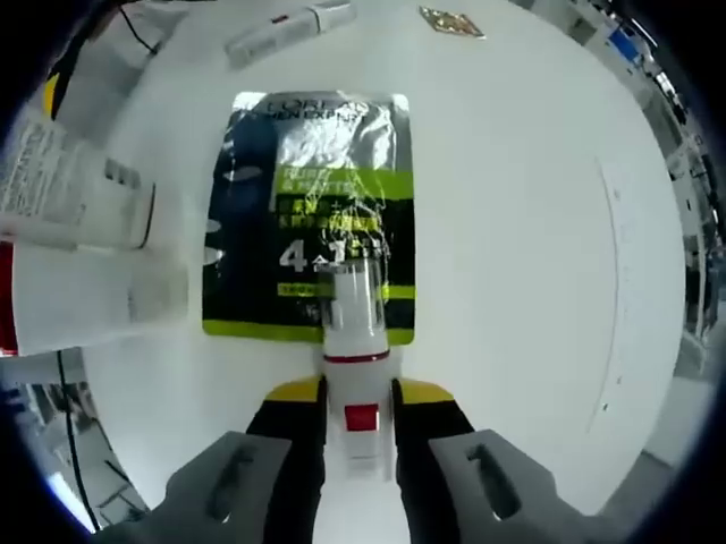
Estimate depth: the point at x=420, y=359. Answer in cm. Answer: Roughly 12.5 cm.
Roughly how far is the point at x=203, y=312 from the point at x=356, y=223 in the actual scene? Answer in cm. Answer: Approximately 10.1 cm.
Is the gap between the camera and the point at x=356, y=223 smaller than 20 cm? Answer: yes
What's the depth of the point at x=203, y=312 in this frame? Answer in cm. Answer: The depth is 11.7 cm.
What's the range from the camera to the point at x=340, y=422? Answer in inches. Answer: Roughly 3.7 in from the viewpoint.
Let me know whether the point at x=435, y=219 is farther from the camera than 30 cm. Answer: no
